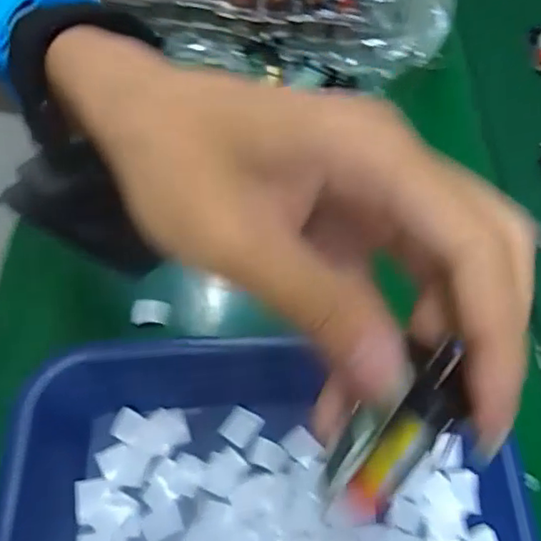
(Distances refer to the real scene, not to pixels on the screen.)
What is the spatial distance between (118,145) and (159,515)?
206 millimetres

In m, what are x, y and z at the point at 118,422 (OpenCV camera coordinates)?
(-0.079, 0.081, 0.317)

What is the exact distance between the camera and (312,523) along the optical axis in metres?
0.295

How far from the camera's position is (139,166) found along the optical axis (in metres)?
0.163

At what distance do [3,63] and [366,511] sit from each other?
0.856 ft

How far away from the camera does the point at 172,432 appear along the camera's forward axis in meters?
0.320

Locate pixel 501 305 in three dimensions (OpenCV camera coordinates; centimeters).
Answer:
(5.5, 0.8, 13.1)

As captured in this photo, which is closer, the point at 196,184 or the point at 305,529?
the point at 196,184

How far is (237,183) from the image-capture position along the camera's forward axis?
0.499 ft

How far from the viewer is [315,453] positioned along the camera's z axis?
316 mm

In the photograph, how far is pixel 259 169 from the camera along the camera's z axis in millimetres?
149

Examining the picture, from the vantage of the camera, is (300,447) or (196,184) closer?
(196,184)

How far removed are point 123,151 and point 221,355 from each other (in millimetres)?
172

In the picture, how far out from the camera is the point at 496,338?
0.131 metres

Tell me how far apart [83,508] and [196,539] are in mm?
57

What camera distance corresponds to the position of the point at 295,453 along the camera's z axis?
0.315 m

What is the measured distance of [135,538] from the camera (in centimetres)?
29.3

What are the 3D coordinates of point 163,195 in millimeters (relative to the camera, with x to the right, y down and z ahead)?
(-28, -21, 161)

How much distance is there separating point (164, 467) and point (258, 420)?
0.175 feet

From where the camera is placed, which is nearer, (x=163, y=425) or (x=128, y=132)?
(x=128, y=132)

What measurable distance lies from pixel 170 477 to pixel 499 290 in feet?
0.754
